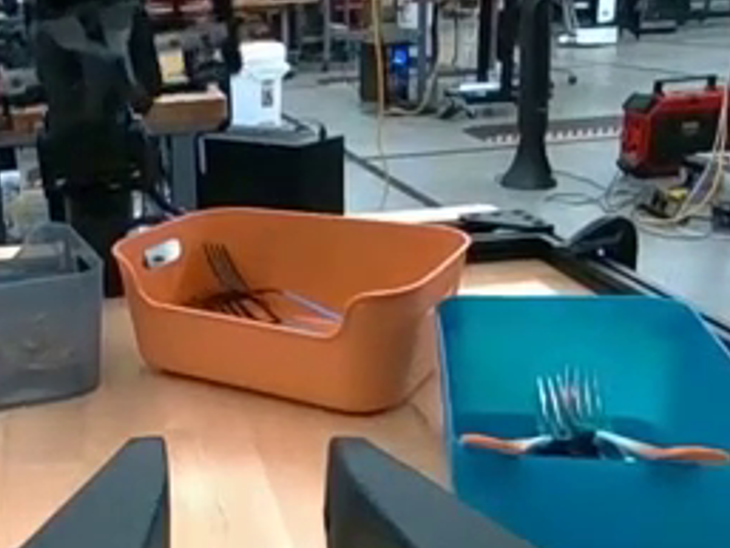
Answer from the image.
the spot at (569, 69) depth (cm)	531
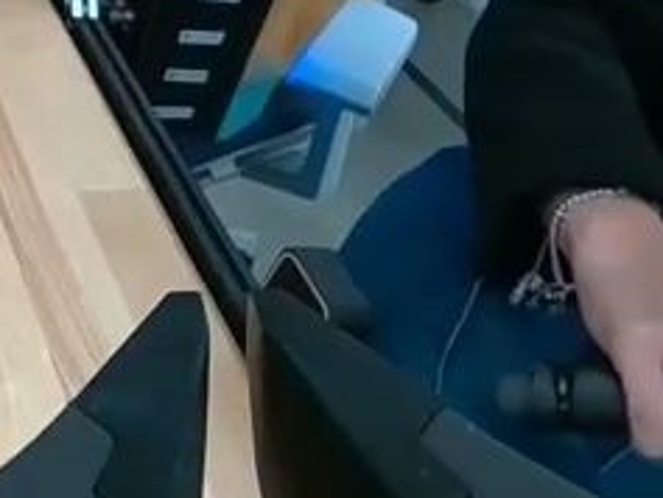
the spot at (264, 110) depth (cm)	111
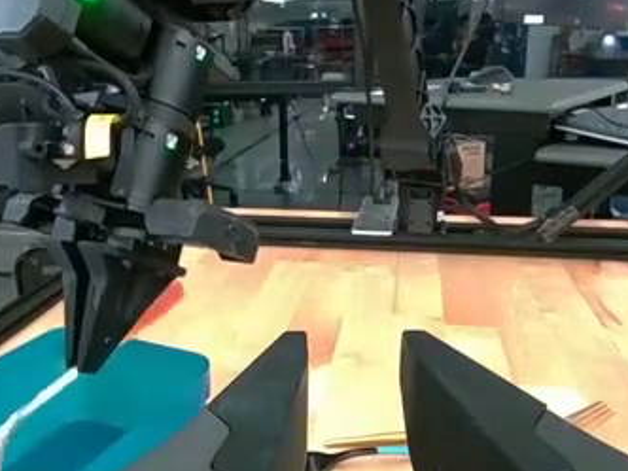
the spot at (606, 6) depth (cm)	123
